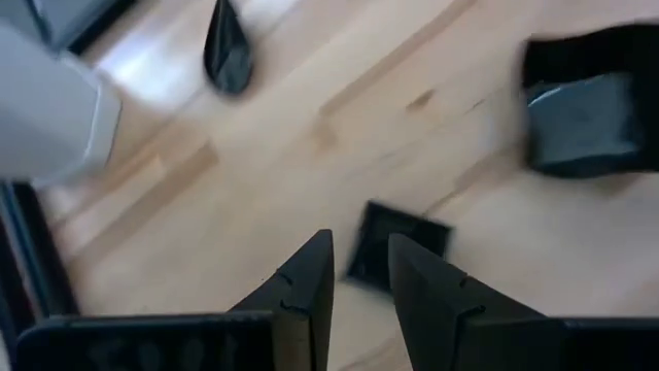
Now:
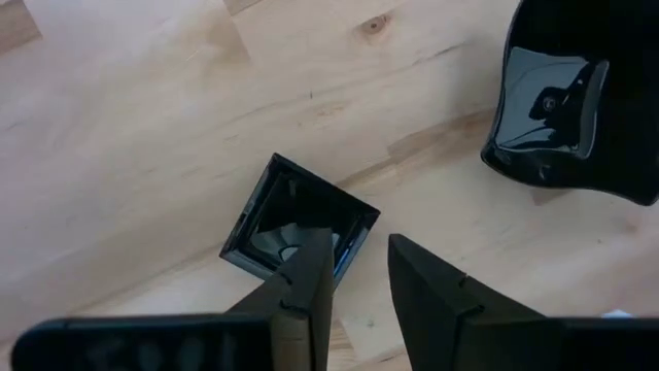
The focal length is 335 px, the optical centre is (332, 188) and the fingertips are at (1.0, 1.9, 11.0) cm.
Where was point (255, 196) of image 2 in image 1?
[360, 233]
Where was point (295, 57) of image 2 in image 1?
[371, 133]
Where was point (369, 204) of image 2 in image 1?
[448, 222]
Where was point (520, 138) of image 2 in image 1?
[564, 149]
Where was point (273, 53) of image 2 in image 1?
[356, 134]
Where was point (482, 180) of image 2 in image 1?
[542, 190]
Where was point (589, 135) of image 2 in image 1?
[629, 133]
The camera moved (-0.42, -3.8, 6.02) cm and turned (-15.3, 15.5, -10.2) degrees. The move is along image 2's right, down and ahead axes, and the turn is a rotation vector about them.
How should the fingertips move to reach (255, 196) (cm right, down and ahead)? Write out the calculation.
Same point in image 1: (360, 233)
Lens distortion: small
With the camera's turn undone = (360, 233) rotated by (15.3, -15.5, 10.2) degrees = (268, 139)
Disparity in y = 139 - 196 = -57 px
Pixels from centre = 139 - 188 = -49 px
Depth = (focal length * move down - pixels from centre * move ahead) / disparity = (335 * (-3.8) - (-49) * 6.02) / (-57) = (-1273 - (-294.98)) / (-57) = -978.02 / (-57) = 17.2 cm
Right of the camera = (x - centre x) * depth / focal length = (255 - 332) * 17.2 / 335 = -4.0 cm
Down from the camera = (y - centre y) * depth / focal length = (196 - 188) * 17.2 / 335 = 0.4 cm
From the fingertips = (right, down, depth) - fingertips = (-4.0, 0.4, 17.2) - (1.0, 1.9, 11.0) = (-5.0, -1.5, 6.2) cm
Between the fingers? no
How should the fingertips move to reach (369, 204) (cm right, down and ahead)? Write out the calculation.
Same point in image 1: (448, 222)
Lens distortion: small
With the camera's turn undone = (448, 222) rotated by (15.3, -15.5, 10.2) degrees = (354, 144)
Disparity in y = 144 - 204 = -60 px
Pixels from centre = 144 - 188 = -44 px
Depth = (focal length * move down - pixels from centre * move ahead) / disparity = (335 * (-3.8) - (-44) * 6.02) / (-60) = (-1273 - (-264.88)) / (-60) = -1008.12 / (-60) = 16.8 cm
Right of the camera = (x - centre x) * depth / focal length = (369 - 332) * 16.8 / 335 = 1.9 cm
Down from the camera = (y - centre y) * depth / focal length = (204 - 188) * 16.8 / 335 = 0.8 cm
From the fingertips = (right, down, depth) - fingertips = (1.9, 0.8, 16.8) - (1.0, 1.9, 11.0) = (0.9, -1.1, 5.8) cm
Between the fingers? no
